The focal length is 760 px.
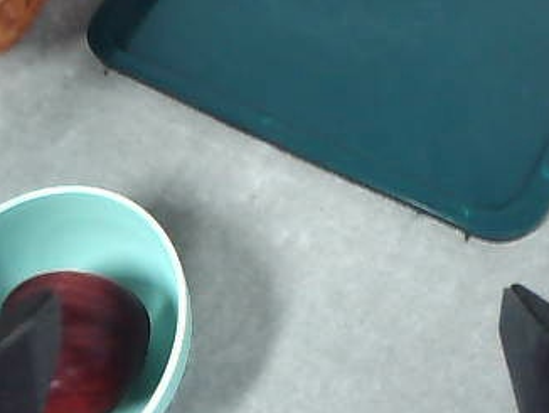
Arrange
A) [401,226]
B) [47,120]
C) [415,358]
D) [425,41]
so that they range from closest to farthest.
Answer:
1. [415,358]
2. [401,226]
3. [425,41]
4. [47,120]

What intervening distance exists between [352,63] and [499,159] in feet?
0.294

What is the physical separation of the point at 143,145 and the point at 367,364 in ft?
0.526

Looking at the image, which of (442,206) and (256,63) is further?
(256,63)

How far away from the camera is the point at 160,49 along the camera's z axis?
415mm

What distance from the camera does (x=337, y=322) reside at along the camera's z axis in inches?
13.53

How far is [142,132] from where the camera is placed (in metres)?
0.401

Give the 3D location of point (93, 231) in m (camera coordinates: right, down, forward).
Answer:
(-0.085, 0.012, 0.362)

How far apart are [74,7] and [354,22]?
16.8cm

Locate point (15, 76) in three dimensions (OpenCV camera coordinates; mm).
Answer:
(-148, -74, 431)

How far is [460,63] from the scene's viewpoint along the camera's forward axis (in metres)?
0.374

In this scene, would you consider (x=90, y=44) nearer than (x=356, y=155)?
No

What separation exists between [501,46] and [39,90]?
0.251 metres

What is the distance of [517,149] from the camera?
1.155 ft

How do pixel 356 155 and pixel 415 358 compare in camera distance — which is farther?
pixel 356 155

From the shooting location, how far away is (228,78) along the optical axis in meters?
0.399

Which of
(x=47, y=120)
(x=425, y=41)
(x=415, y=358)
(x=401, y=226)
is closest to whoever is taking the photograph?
(x=415, y=358)

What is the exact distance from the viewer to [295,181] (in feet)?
1.223

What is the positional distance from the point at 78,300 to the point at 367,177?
0.464 feet

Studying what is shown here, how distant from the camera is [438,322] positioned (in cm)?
33.5

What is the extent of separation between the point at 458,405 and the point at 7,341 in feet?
0.824

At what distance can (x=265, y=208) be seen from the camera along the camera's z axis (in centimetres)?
37.1

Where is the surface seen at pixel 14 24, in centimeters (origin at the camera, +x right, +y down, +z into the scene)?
(-14.6, -10.2, 42.2)
